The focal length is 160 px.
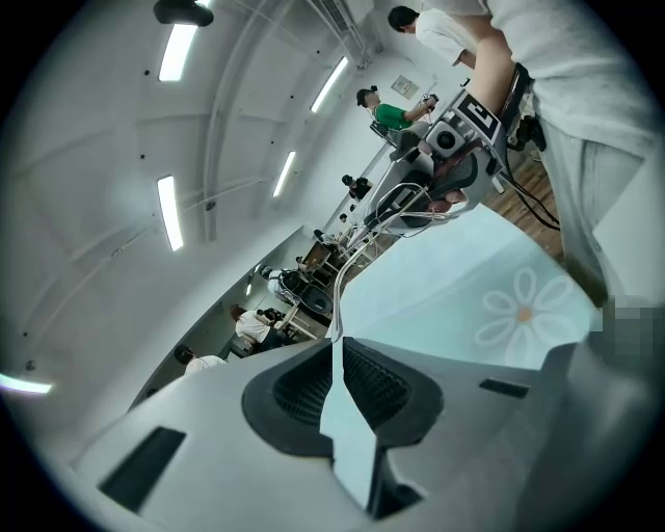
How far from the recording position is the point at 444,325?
262 millimetres

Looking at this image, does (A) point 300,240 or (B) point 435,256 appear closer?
(B) point 435,256

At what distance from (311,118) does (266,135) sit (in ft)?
5.137

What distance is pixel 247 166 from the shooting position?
3.045m

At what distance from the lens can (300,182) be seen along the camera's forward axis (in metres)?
4.831

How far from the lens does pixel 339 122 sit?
3.572 m

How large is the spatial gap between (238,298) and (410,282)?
6930mm

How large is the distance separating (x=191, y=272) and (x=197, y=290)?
44.7 centimetres

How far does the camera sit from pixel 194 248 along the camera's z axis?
9.647 ft

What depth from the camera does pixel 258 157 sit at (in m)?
3.101

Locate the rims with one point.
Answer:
(407,205)

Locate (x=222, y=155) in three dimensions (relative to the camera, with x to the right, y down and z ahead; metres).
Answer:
(-2.094, -2.021, 2.215)

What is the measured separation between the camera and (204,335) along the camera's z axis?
4.489 metres

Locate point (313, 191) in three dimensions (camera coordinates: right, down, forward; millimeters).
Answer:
(-738, -2420, 4994)

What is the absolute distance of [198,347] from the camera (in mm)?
4117

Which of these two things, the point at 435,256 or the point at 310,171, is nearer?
the point at 435,256

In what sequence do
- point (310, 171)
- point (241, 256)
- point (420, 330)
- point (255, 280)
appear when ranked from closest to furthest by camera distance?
point (420, 330), point (241, 256), point (310, 171), point (255, 280)

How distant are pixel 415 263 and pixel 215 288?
3.713m
